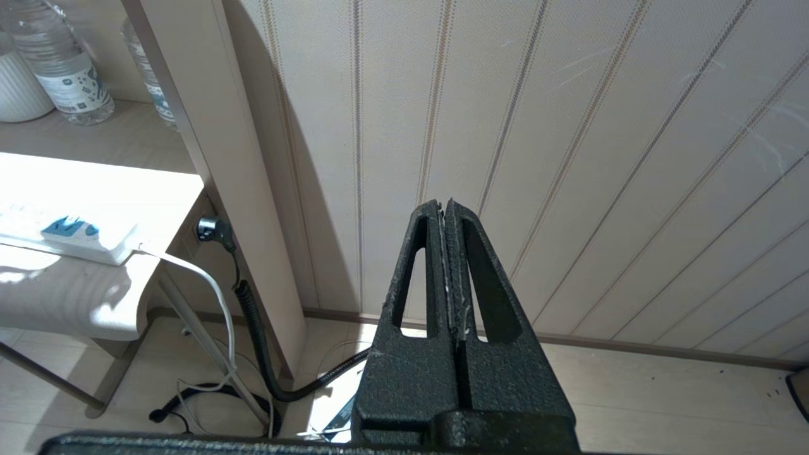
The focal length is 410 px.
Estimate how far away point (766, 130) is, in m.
0.59
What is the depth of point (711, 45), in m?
0.52
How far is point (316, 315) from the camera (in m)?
1.38
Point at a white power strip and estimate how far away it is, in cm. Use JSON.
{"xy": [38, 228], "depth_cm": 48.9}
